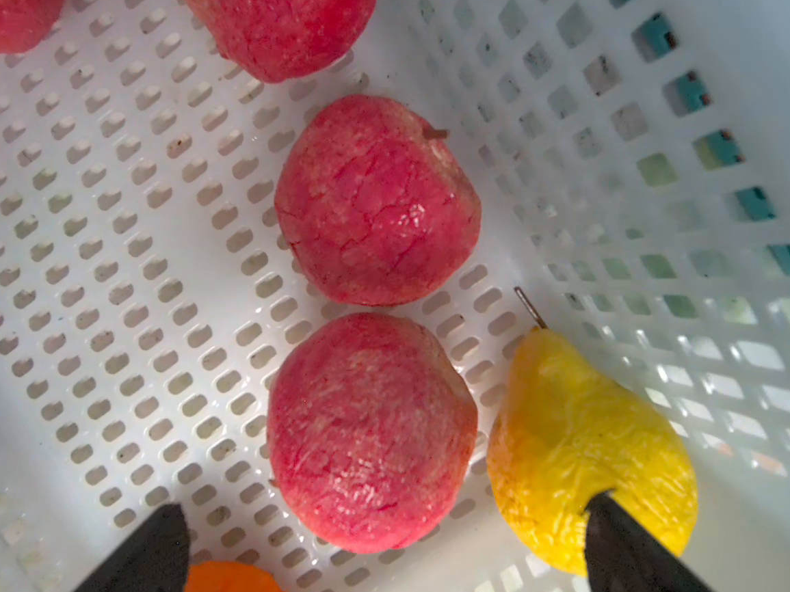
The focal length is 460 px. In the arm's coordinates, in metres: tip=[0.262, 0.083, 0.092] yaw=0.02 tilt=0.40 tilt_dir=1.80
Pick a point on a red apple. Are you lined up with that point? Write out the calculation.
Red apple: at (369, 434)
Where the gripper would land: (378, 481)
Offset right in the image ~ -0.002 m
Offset up in the image ~ 0.011 m
Image right, in the arm's axes = (cos(yaw), sin(yaw)) = (cos(0.02), sin(0.02)) = (1.000, 0.020)
Image up, in the arm's axes = (-sin(yaw), cos(yaw)) = (-0.020, 1.000)
Move = offset right * image right + offset up * image up = -0.002 * (1.000, 0.020) + 0.011 * (-0.020, 1.000) = (-0.002, 0.011) m
Target = tip + move = (0.262, 0.083) + (-0.002, 0.011) = (0.260, 0.094) m
Length of the move = sqrt((-0.002)**2 + 0.011**2) = 0.011 m
Lined up (within 0.02 m)? 0.011 < 0.02, so yes
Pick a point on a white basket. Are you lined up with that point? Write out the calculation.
White basket: at (670, 10)
Where the gripper would land: (378, 481)
Offset right in the image ~ 0.049 m
Offset up in the image ~ 0.088 m
Image right, in the arm's axes = (cos(yaw), sin(yaw)) = (cos(0.02), sin(0.02)) = (1.000, 0.020)
Image up, in the arm's axes = (-sin(yaw), cos(yaw)) = (-0.020, 1.000)
Move = offset right * image right + offset up * image up = 0.049 * (1.000, 0.020) + 0.088 * (-0.020, 1.000) = (0.047, 0.089) m
Target = tip + move = (0.262, 0.083) + (0.047, 0.089) = (0.309, 0.172) m
Length of the move = sqrt(0.047**2 + 0.089**2) = 0.101 m
Lined up (within 0.02 m)? 0.101 >= 0.02, so no
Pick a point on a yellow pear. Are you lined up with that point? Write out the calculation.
Yellow pear: at (585, 441)
Where the gripper would land: (378, 481)
Offset right in the image ~ 0.052 m
Offset up in the image ~ 0.005 m
Image right, in the arm's axes = (cos(yaw), sin(yaw)) = (cos(0.02), sin(0.02)) = (1.000, 0.020)
Image up, in the arm's axes = (-sin(yaw), cos(yaw)) = (-0.020, 1.000)
Move = offset right * image right + offset up * image up = 0.052 * (1.000, 0.020) + 0.005 * (-0.020, 1.000) = (0.052, 0.006) m
Target = tip + move = (0.262, 0.083) + (0.052, 0.006) = (0.314, 0.089) m
Length of the move = sqrt(0.052**2 + 0.006**2) = 0.052 m
Lined up (within 0.02 m)? 0.052 >= 0.02, so no
